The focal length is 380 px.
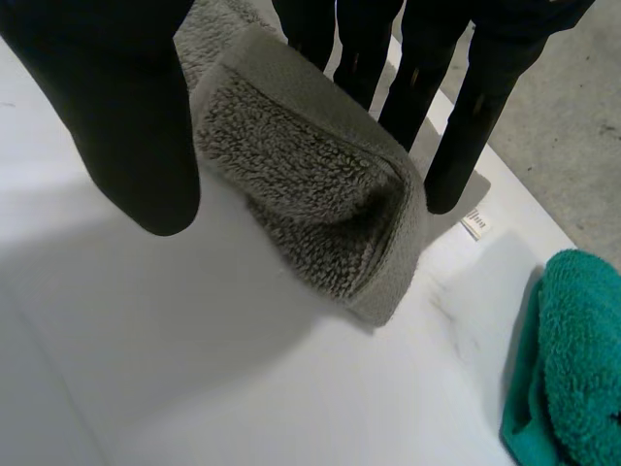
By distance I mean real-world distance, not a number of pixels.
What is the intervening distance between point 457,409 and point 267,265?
3.89 inches

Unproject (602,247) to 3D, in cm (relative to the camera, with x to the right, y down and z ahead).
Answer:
(36.2, 2.1, 46.4)

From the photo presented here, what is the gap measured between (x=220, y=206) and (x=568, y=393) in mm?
147

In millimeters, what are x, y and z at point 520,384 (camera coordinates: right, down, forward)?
(104, 76, 185)

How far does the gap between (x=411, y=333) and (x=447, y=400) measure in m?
0.029

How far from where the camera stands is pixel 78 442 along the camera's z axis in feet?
0.263

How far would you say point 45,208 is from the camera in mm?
105

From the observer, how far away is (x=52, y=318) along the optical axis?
9.1cm

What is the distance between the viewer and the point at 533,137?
0.476 metres

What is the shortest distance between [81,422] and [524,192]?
1.663 feet

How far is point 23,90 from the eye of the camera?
122 mm

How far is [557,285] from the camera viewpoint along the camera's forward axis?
225mm

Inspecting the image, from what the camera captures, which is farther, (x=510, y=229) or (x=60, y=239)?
(x=510, y=229)

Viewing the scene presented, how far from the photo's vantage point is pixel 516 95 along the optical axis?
18.72 inches

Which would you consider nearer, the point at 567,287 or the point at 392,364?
the point at 392,364

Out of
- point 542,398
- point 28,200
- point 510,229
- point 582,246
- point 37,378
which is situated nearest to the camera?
point 37,378

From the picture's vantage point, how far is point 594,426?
13.5 centimetres

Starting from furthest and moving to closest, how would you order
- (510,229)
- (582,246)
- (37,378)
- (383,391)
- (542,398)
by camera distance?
(582,246) > (510,229) > (542,398) > (383,391) > (37,378)

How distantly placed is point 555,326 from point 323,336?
0.403 feet

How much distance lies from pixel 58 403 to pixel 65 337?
0.049 feet

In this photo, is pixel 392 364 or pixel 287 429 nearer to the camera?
pixel 287 429

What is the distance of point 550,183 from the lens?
1.567 feet

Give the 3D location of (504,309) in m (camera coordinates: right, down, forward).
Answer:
(0.120, 0.048, 0.232)
